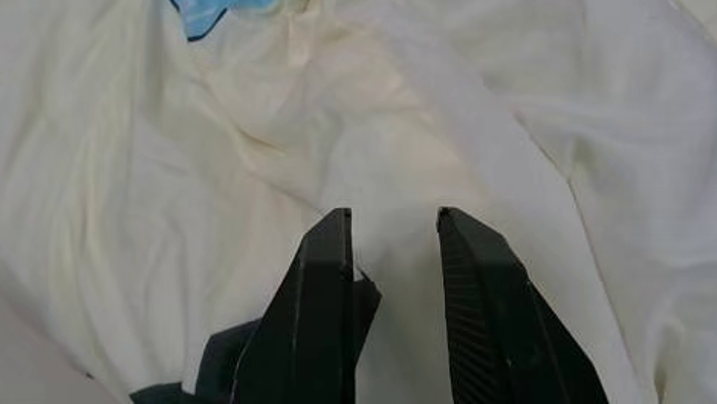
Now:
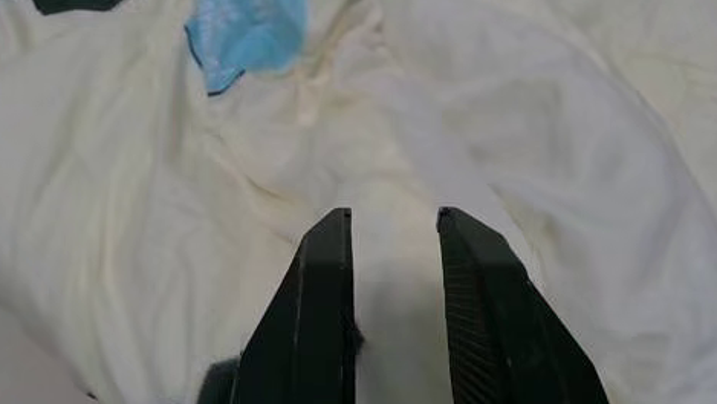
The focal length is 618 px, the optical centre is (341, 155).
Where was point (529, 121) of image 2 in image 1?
[551, 38]
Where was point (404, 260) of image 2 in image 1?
[418, 206]
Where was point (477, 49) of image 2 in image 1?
out of view
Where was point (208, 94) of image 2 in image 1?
[188, 39]
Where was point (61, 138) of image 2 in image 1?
[31, 100]
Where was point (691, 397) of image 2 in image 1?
out of view
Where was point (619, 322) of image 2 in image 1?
[672, 253]
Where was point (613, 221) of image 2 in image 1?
[657, 140]
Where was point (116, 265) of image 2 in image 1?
[101, 234]
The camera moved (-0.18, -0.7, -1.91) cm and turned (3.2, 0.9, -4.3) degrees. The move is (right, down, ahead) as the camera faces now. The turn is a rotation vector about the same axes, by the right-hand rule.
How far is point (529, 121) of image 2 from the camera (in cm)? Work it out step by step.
Same point in image 1: (551, 38)
Lens distortion: small
Corrected for the turn = (551, 38) rotated by (-3.2, -0.9, 4.3) degrees = (545, 89)
Shift in y = 89 − 121 = -32 px
Pixels from centre = 89 − 155 = -66 px
Depth = (focal length × move down − pixels from centre × move ahead) / shift = (618 × (-0.7) − (-66) × (-1.91)) / (-32) = (-432.6 − 126.06) / (-32) = -558.66 / (-32) = 17.5 cm
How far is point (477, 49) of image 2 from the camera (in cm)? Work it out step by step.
Same point in image 1: out of view, so can't triangulate
Depth ≈ 18.5 cm
